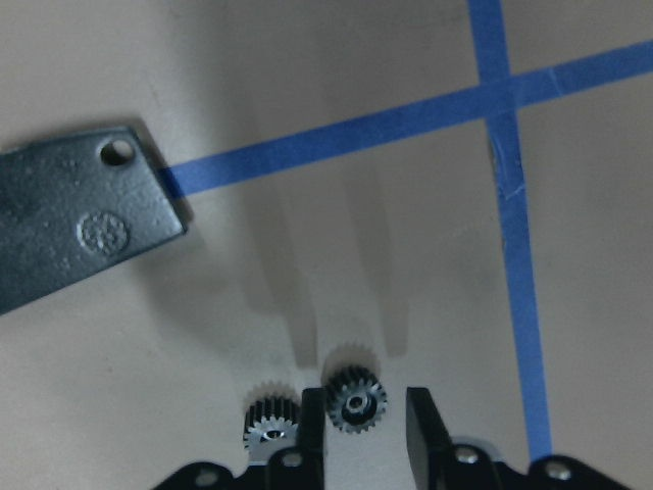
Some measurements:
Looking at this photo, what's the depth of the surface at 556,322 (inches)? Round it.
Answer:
7 in
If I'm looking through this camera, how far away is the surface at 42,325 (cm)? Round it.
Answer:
16 cm
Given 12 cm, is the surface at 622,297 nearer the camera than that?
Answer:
no
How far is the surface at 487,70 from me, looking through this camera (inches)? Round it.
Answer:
6 in
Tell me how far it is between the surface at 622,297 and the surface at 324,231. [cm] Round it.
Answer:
12 cm
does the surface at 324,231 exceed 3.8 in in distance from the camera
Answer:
yes
